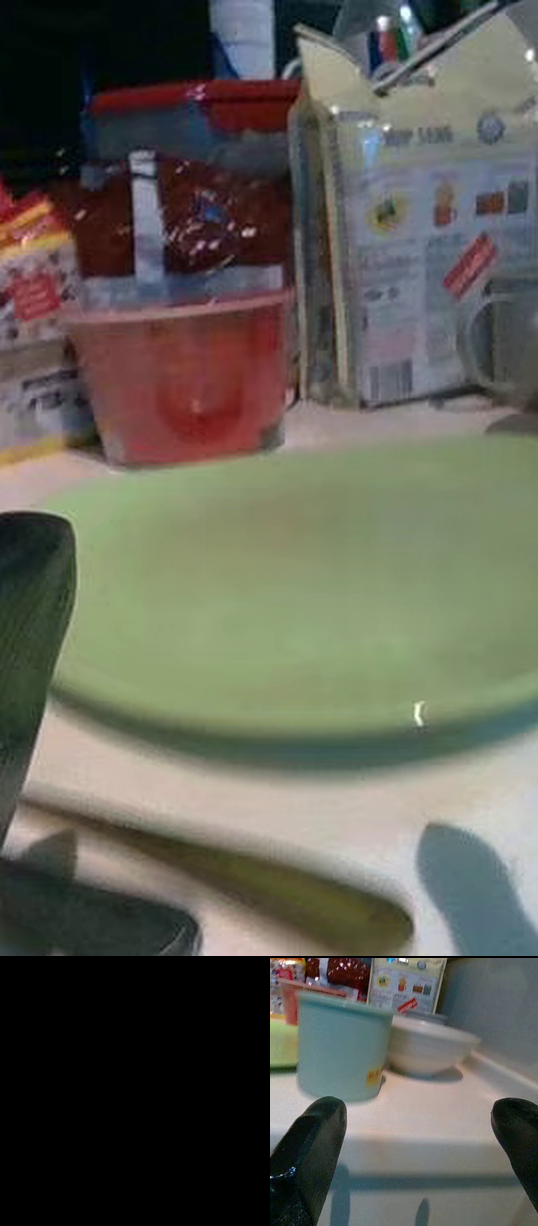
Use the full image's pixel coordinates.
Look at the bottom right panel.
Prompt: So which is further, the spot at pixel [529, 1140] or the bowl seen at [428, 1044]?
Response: the bowl seen at [428, 1044]

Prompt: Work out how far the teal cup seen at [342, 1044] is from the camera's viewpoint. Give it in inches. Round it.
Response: approximately 7 inches

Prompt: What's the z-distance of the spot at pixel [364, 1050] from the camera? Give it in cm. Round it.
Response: approximately 19 centimetres

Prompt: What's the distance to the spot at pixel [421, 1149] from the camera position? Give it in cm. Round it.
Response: approximately 17 centimetres

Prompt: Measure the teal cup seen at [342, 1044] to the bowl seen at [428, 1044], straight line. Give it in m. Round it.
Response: approximately 0.11 metres

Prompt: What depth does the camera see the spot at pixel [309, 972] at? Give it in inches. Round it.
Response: approximately 20 inches

